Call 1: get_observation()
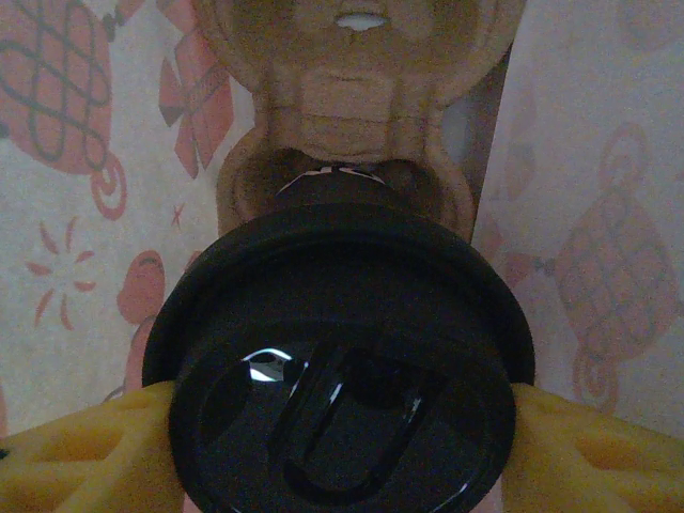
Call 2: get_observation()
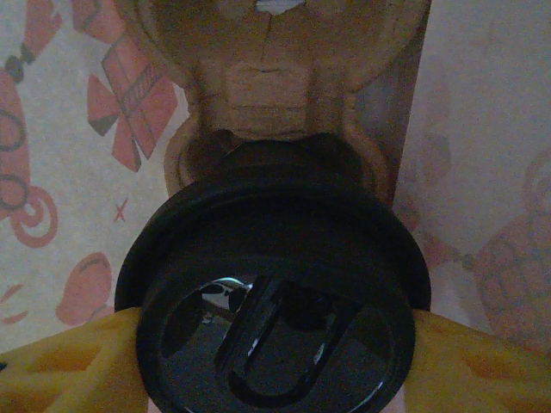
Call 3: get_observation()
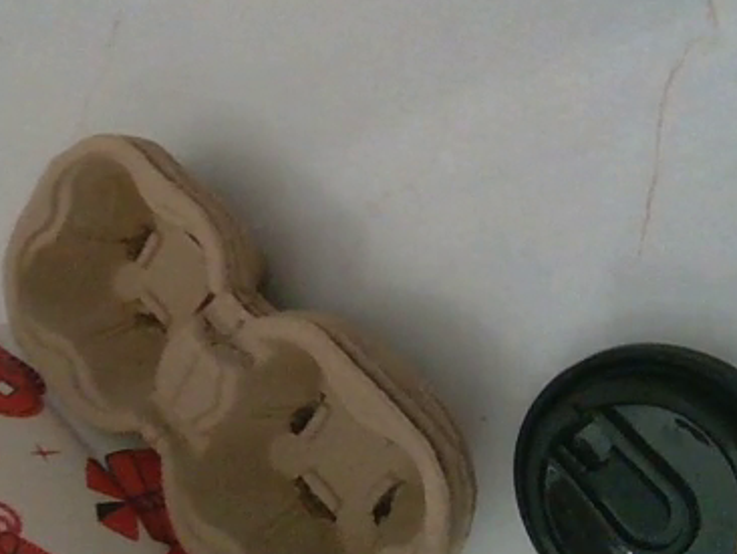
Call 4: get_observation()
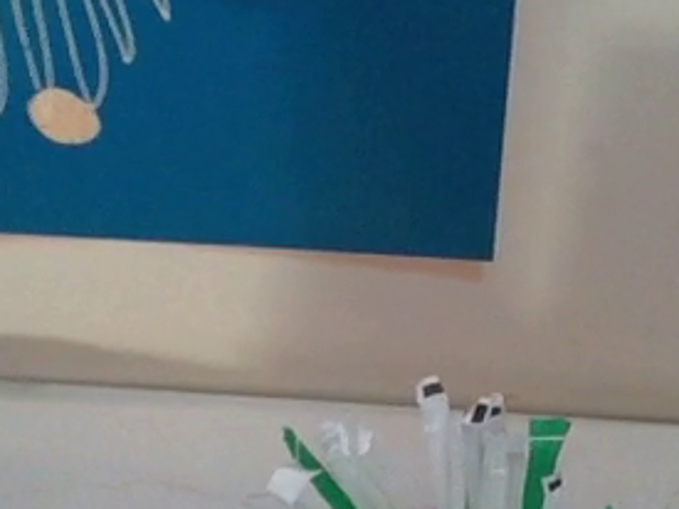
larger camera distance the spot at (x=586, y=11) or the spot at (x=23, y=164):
spot at (x=23, y=164)
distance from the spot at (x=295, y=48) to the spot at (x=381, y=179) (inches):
3.4
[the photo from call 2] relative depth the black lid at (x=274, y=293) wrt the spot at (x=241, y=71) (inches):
-2.3
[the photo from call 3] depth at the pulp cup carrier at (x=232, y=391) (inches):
11.1
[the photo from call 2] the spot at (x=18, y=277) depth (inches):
3.2
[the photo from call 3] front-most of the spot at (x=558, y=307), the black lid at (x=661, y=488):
black lid at (x=661, y=488)
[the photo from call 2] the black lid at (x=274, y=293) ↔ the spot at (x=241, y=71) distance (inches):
3.6
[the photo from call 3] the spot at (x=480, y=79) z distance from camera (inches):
11.5
